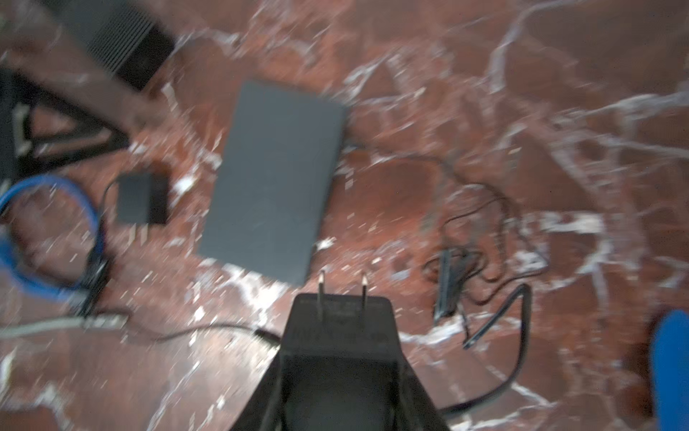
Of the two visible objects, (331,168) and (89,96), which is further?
(89,96)

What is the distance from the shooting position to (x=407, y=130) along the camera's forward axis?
0.23 m

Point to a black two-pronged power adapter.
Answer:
(341, 317)

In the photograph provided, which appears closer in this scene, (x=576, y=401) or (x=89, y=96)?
(x=576, y=401)

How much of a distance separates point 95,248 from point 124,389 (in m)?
0.14

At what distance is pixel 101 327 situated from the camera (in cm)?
25.0

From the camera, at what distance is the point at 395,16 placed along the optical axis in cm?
24.1

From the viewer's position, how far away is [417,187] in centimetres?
23.1

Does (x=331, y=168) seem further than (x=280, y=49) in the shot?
No

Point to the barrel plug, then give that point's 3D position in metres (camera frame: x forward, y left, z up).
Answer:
[268,334], at (0.235, 0.065, -0.106)

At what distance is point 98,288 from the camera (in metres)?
0.25

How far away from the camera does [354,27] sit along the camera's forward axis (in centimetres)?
24.5

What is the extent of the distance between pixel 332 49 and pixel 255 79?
8.4 centimetres

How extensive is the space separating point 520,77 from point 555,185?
3.92 inches

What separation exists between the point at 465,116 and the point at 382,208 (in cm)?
11.4

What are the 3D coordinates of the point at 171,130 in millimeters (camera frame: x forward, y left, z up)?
(256, 174, 86)

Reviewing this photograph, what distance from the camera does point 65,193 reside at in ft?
0.86

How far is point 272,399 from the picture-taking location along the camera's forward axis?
0.06 m

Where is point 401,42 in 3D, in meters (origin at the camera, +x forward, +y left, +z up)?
(0.240, -0.065, 0.162)
